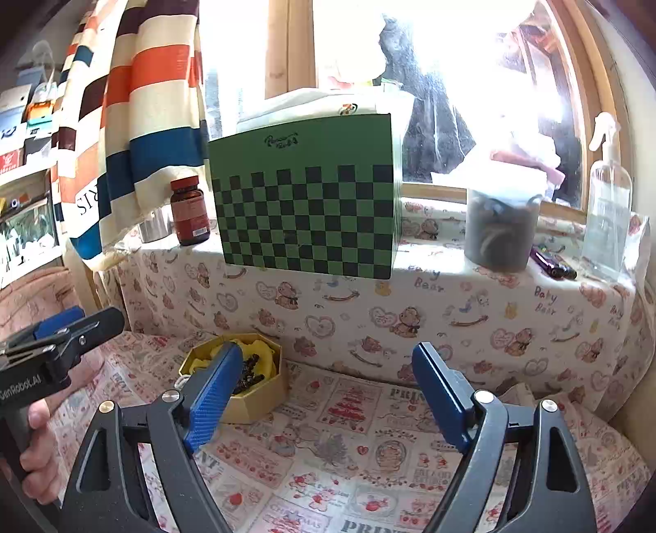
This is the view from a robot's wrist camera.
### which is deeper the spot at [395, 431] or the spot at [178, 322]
the spot at [178, 322]

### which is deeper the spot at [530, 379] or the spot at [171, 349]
the spot at [171, 349]

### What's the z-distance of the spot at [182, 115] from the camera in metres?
approximately 0.257 m

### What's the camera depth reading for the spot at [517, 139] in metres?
approximately 0.277 m

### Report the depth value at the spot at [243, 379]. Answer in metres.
approximately 0.253 m

